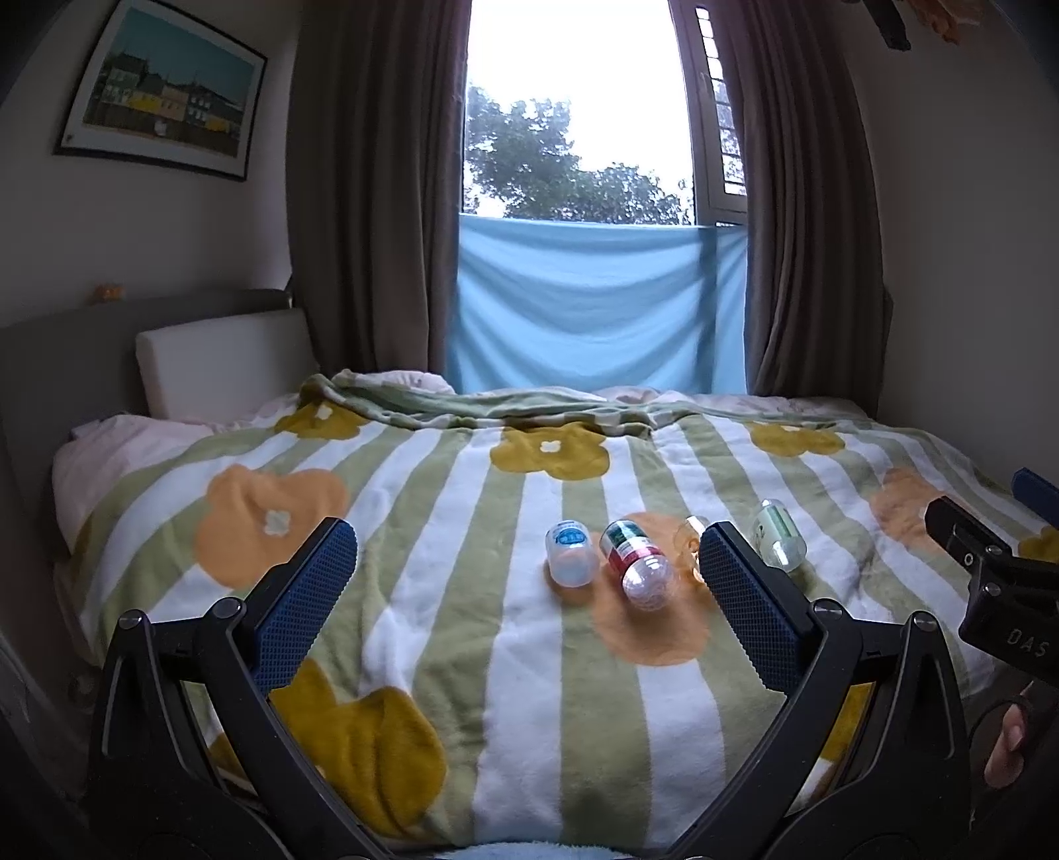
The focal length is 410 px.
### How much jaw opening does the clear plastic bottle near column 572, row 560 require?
5.6 cm

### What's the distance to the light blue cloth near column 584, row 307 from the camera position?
136.5 cm

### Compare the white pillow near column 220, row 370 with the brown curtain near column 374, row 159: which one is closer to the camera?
the white pillow

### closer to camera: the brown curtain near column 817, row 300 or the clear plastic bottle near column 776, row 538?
the clear plastic bottle

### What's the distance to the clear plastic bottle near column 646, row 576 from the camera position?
40.8 cm

